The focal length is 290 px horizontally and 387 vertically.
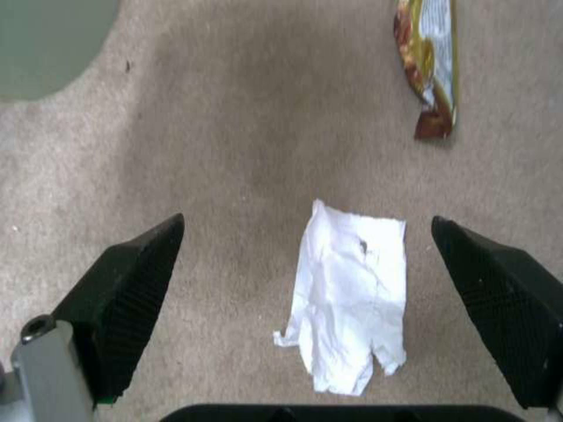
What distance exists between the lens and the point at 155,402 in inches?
10.76

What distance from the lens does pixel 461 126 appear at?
272 millimetres

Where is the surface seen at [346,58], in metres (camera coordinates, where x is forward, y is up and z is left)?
(0.329, 0.134, -0.075)

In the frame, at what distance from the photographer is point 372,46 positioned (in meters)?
0.324

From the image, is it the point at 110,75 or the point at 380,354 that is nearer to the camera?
the point at 380,354

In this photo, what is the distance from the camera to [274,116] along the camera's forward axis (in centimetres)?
33.2

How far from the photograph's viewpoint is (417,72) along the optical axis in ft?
0.924

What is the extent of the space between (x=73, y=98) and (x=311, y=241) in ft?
1.382

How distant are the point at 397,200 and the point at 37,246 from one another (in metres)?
0.429

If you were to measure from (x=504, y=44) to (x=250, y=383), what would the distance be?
0.358m

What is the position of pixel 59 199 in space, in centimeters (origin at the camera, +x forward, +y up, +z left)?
(37.5, 1.3, 29.5)

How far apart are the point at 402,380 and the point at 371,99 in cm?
20.8

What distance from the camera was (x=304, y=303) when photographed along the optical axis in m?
0.263

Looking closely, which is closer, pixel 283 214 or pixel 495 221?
pixel 495 221

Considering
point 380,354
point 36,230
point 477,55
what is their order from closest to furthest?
1. point 380,354
2. point 477,55
3. point 36,230

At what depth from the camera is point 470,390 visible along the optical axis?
21.3 centimetres

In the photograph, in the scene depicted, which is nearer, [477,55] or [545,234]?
[545,234]

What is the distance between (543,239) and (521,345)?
0.690ft

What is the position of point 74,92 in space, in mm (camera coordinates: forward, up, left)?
(442, 142, 325)

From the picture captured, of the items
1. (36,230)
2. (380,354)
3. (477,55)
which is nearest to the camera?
(380,354)

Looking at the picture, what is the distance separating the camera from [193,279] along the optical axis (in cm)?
30.5

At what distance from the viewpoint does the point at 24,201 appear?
392mm

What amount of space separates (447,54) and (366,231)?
0.161 metres
